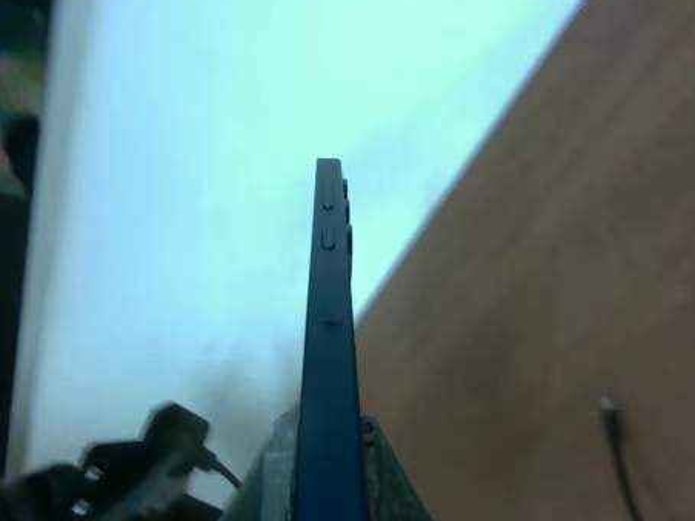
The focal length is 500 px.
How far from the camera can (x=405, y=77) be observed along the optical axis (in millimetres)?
450

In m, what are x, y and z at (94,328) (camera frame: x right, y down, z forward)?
(-0.296, 0.079, 0.576)

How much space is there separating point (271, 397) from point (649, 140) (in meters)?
0.596

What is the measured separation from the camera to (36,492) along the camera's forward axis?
34.2cm

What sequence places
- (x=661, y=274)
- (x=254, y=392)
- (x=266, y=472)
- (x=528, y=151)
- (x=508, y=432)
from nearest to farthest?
(x=266, y=472)
(x=661, y=274)
(x=508, y=432)
(x=528, y=151)
(x=254, y=392)

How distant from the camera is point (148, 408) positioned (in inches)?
27.81

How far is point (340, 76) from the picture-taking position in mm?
435

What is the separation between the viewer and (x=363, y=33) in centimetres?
41.4

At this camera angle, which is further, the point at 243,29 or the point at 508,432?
the point at 508,432

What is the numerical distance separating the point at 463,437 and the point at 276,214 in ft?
0.941

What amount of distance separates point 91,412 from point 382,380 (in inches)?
16.21

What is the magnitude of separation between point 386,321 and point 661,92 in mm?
370

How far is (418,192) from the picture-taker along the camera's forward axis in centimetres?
54.7

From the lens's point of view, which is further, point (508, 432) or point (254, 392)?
point (254, 392)

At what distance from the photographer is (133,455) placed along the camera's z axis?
30.6cm

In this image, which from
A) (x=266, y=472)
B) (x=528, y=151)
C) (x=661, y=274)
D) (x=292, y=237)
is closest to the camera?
(x=266, y=472)

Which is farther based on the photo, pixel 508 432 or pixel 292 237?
pixel 292 237

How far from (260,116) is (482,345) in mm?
293

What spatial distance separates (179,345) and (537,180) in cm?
45.9

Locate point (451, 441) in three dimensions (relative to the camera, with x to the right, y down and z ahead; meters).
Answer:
(0.100, 0.175, 0.483)

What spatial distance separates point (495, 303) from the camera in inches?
18.33

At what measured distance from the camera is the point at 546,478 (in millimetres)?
387

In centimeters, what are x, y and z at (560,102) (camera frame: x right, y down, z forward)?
(18.8, -14.0, 44.2)
